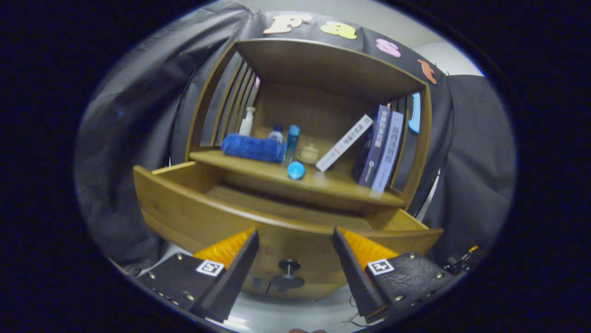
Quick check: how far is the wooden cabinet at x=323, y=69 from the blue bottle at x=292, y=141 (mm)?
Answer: ~321 mm
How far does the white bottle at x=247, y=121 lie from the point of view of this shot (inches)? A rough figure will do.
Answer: Approximately 21 in.
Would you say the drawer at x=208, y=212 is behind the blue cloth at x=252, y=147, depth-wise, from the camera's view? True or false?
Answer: False
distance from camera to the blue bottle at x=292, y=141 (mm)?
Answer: Around 539 mm.
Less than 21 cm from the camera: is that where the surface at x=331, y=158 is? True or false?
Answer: False
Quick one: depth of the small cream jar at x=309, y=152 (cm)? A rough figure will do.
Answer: Roughly 52 cm.
